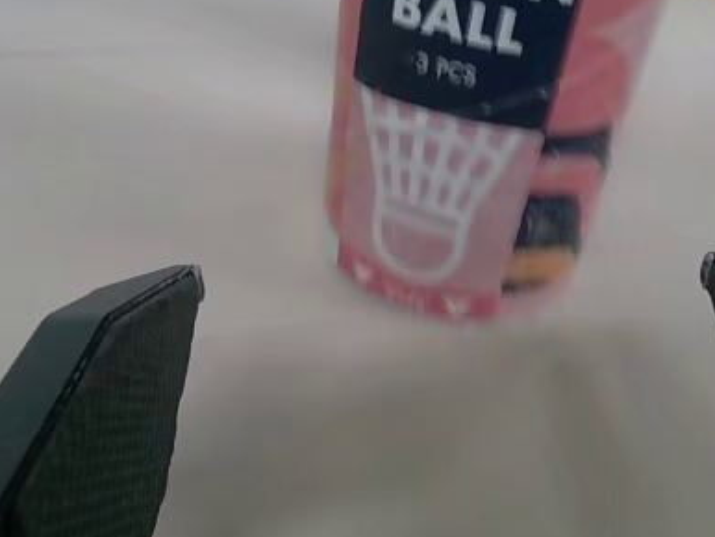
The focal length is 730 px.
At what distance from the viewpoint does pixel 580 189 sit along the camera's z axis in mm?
139

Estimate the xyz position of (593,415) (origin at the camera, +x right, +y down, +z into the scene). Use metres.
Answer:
(0.047, 0.029, 0.145)

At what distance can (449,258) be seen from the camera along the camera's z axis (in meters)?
0.145

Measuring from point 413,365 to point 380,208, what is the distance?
3.3cm

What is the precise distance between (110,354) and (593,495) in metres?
0.089

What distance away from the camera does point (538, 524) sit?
0.122 meters

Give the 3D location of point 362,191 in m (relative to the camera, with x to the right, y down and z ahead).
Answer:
(0.001, -0.016, 0.147)

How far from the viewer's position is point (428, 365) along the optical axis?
0.500ft

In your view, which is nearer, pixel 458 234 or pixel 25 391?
pixel 25 391

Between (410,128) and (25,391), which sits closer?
(25,391)

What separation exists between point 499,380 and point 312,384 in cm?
3.9

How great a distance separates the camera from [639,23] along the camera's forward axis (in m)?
0.120

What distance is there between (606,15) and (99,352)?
9.3 centimetres

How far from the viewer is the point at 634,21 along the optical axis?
119 millimetres

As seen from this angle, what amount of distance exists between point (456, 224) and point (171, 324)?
6.4 cm

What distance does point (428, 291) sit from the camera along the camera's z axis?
5.95 inches

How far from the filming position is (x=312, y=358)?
15.0 centimetres

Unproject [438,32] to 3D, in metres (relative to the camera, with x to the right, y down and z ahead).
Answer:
(0.014, -0.040, 0.120)

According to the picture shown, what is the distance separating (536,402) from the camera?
0.147 meters

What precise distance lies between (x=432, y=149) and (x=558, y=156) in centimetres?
2.3

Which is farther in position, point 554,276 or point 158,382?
point 554,276
